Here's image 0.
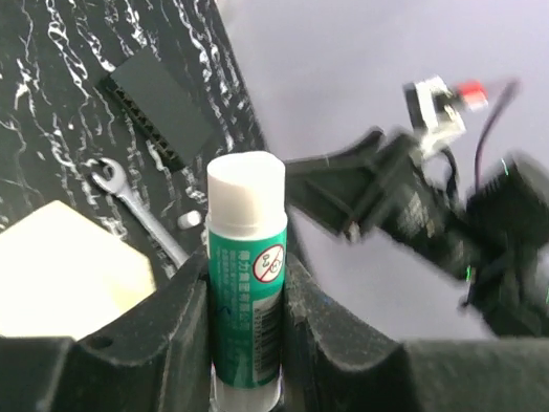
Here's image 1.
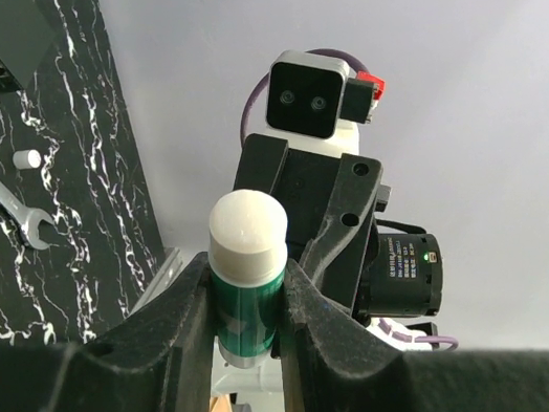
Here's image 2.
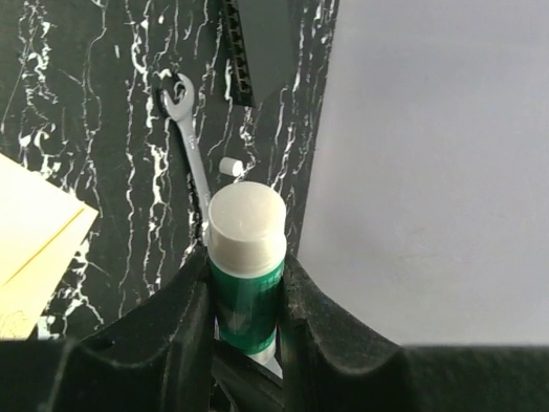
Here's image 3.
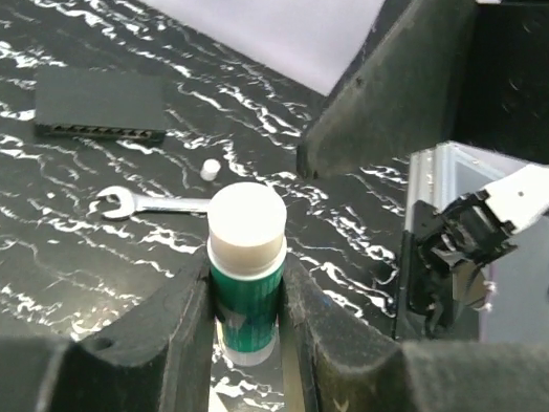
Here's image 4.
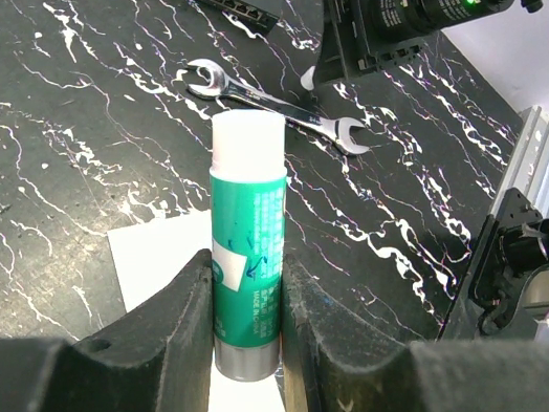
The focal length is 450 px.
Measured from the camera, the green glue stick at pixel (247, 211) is 0.110 m away.
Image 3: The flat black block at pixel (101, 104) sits 0.568 m from the camera.
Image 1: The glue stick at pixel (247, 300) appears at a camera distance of 0.110 m.
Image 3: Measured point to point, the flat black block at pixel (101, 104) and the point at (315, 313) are 0.551 m apart.
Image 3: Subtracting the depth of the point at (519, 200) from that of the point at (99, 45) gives 0.115 m.
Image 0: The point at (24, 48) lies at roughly 0.506 m from the camera.
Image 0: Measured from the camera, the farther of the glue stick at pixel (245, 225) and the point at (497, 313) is the point at (497, 313).
